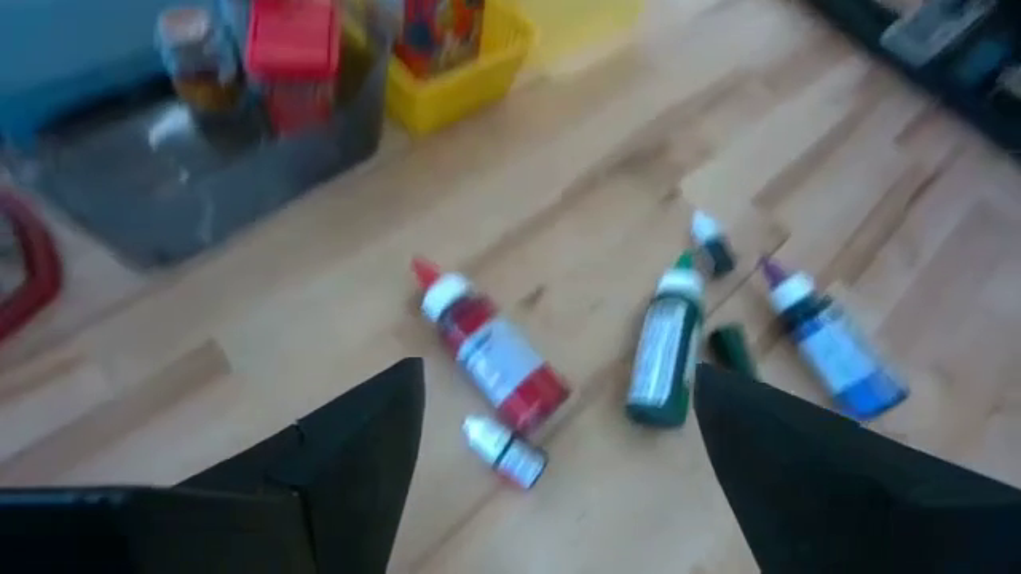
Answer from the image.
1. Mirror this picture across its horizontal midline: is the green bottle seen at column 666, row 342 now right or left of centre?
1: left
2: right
2: right
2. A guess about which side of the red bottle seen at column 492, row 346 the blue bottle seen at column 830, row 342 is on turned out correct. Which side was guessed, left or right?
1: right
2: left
1: right
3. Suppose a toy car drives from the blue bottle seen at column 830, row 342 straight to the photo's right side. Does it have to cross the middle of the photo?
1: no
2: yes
1: no
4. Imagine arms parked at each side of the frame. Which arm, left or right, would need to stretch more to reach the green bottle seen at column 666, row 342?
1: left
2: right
1: left
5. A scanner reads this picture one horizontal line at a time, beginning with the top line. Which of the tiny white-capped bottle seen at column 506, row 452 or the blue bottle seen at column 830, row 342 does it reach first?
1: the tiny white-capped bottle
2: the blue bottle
2: the blue bottle
